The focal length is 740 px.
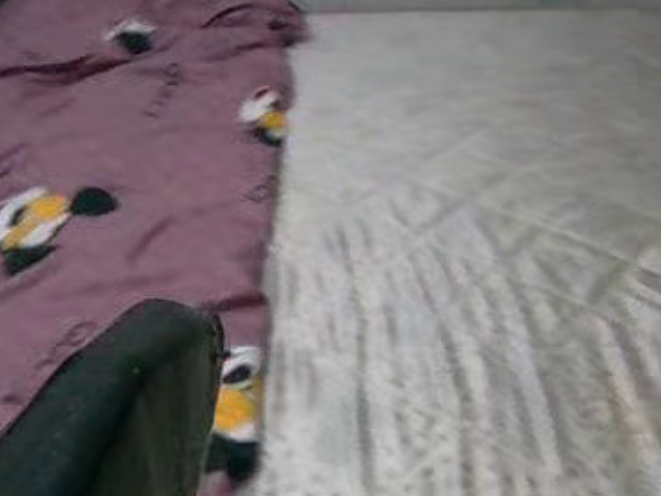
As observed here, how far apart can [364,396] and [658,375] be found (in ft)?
0.787

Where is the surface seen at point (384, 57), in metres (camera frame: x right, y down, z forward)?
(0.086, -0.298, 1.164)

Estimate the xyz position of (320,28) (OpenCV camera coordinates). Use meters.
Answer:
(-0.014, -0.373, 1.279)

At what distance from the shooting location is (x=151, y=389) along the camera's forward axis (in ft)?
0.253

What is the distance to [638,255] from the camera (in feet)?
2.318

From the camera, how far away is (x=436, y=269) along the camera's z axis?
70.3 cm

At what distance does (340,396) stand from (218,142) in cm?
41.7

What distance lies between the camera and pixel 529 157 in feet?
2.886

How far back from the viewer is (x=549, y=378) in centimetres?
57.6

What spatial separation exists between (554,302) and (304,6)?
0.889 m

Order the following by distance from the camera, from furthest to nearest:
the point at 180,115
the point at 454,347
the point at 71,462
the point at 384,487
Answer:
the point at 180,115 → the point at 454,347 → the point at 384,487 → the point at 71,462

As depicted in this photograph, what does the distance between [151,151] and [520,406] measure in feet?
1.731

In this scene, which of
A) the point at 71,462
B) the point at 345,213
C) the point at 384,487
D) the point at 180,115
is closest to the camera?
the point at 71,462

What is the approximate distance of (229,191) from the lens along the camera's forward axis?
802 mm

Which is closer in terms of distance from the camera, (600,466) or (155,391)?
(155,391)

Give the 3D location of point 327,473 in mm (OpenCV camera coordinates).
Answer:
(-1, 159, 516)

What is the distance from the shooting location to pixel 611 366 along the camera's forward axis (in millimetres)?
584

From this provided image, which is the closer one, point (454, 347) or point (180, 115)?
point (454, 347)

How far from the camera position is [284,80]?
3.440 feet

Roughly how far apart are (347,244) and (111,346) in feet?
2.186

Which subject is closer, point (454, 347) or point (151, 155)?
point (454, 347)

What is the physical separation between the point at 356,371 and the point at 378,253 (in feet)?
0.547

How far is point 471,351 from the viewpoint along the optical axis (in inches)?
23.92
